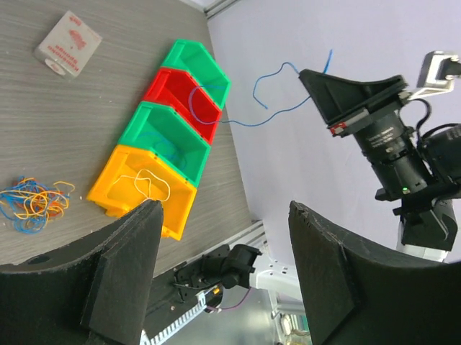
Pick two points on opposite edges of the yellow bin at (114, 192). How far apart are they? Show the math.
True size: about 18.3 cm
Opposite edges: (102, 172), (190, 207)
Apparent size = sqrt((190 - 102)^2 + (207 - 172)^2) = 95 px
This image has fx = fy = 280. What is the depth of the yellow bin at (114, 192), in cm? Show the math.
Distance from the camera = focal length * true size / apparent size = 280 * 18.3 / 95 = 53.9 cm
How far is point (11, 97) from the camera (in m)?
0.430
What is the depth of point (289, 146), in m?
0.856
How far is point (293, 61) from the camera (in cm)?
81.8
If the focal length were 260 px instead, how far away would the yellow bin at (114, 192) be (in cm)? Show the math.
Distance from the camera = focal length * true size / apparent size = 260 * 18.3 / 95 = 50.1 cm
